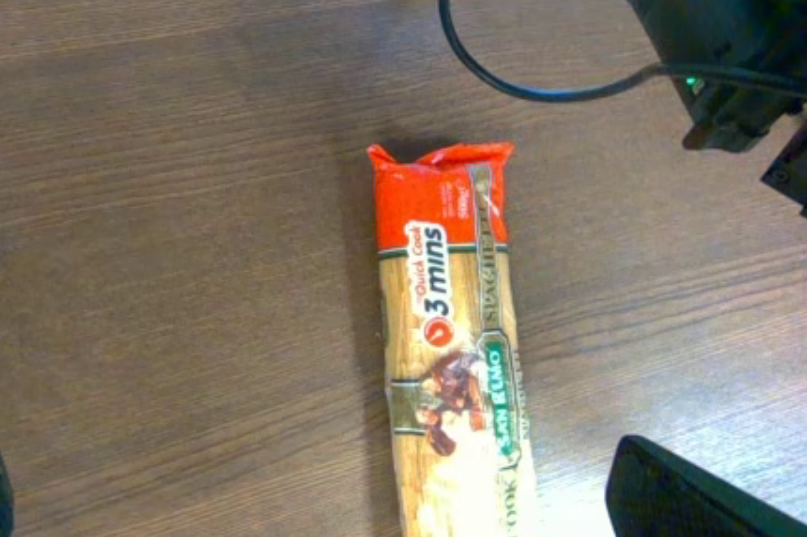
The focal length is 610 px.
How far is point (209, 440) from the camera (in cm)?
35.7
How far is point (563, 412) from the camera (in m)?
0.40
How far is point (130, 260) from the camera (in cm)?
36.4
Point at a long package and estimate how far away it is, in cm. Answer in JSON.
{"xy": [455, 389], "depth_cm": 35.2}
